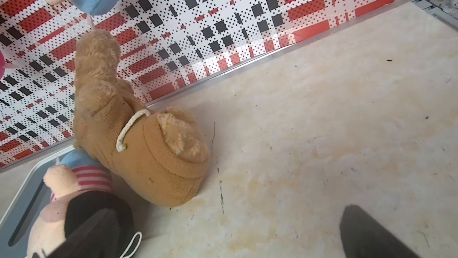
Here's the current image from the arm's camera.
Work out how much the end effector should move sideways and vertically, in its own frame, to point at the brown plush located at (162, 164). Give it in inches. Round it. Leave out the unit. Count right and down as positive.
(-3, 4)
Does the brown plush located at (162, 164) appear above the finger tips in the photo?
yes
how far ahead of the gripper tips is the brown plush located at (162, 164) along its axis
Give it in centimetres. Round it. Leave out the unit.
14
